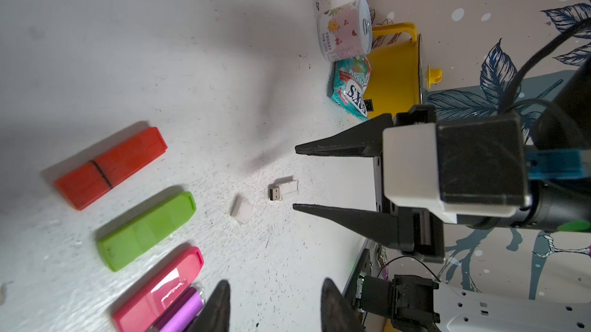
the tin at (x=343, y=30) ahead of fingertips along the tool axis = 32 cm
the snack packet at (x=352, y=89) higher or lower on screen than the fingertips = higher
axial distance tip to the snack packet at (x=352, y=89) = 35 cm
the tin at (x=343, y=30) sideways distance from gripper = right 10 cm
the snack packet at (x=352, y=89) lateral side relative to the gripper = right
